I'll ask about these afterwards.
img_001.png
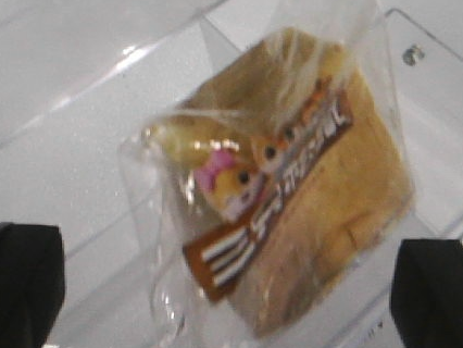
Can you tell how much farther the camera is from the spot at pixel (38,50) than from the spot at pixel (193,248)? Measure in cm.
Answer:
The spot at pixel (38,50) is 25.6 centimetres farther back.
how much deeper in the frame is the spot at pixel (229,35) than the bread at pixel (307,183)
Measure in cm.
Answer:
23.3 centimetres, approximately.
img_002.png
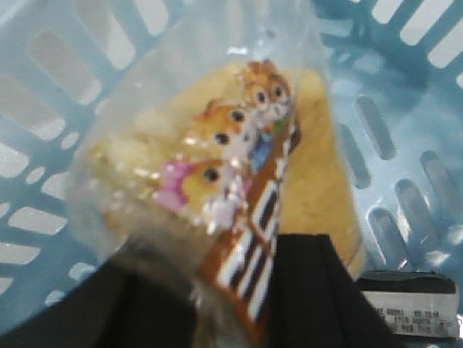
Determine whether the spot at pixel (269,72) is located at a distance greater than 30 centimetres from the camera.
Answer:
No.
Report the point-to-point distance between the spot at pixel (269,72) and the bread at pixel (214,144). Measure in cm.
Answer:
Somewhere around 2.6 centimetres.
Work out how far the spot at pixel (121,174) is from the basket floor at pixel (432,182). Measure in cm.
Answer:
Close to 24.0 centimetres.
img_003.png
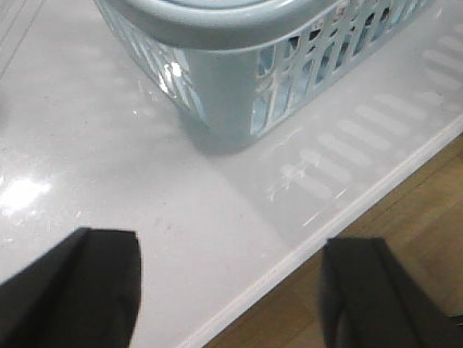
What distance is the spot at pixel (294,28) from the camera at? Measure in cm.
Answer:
22.5 centimetres, roughly.
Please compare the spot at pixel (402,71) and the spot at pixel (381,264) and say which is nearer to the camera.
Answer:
The spot at pixel (381,264) is closer.
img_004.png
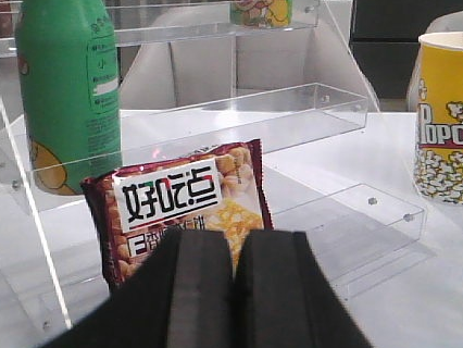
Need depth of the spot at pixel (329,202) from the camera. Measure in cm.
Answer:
It's 60.6 centimetres away.
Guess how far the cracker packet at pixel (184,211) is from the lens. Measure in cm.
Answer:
Its depth is about 37.2 centimetres.
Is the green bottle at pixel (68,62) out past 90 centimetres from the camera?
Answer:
No.
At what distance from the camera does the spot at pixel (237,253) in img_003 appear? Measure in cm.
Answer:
Maybe 36.0 centimetres.
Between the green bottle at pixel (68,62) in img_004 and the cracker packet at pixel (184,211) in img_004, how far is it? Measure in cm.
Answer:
roughly 12.6 centimetres
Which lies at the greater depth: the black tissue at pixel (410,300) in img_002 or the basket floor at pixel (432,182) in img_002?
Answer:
That's the basket floor.
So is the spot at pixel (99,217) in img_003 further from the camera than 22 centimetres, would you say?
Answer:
Yes.
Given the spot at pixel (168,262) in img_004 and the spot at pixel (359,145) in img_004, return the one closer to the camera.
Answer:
That's the spot at pixel (168,262) in img_004.
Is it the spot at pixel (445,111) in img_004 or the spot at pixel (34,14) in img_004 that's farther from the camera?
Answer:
The spot at pixel (445,111) in img_004 is the more distant one.
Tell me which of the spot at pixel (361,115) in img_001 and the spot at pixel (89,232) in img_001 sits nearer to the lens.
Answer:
The spot at pixel (361,115) in img_001 is in front.
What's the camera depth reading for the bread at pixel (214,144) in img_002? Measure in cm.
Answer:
9.5 centimetres, roughly.
